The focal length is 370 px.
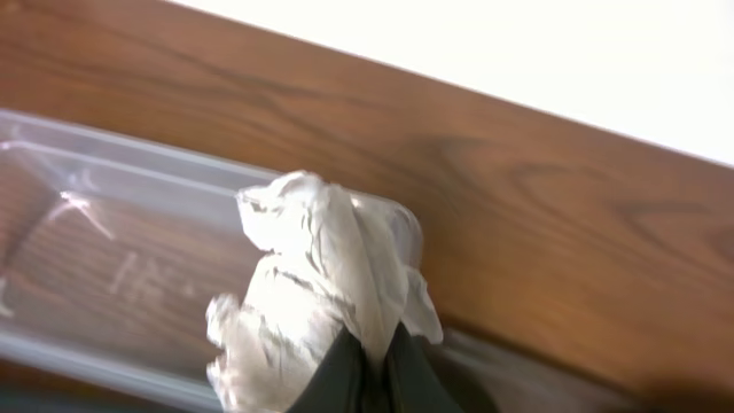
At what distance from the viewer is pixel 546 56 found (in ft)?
1.187

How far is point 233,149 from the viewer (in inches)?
14.32

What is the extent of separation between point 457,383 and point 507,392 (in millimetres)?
39

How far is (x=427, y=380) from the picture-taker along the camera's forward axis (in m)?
0.066

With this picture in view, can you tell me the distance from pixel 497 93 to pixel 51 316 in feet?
1.508

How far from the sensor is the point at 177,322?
0.281 meters

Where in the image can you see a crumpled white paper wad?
(315,281)

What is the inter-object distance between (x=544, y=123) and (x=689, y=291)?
0.209 m

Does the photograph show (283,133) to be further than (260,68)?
No

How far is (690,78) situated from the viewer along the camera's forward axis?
1.097ft

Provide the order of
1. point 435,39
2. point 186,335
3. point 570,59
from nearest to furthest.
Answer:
point 186,335 → point 570,59 → point 435,39

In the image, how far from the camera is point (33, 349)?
0.869ft

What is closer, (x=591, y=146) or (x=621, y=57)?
(x=621, y=57)

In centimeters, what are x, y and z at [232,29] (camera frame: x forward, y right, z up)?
(44.5, -16.6, 21.4)

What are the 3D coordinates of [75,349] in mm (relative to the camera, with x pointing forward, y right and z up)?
(267, -214, -103)

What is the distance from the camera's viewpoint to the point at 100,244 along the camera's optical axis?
30.6 centimetres

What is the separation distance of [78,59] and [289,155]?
27.0cm

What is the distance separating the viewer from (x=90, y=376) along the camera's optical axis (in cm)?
25.8
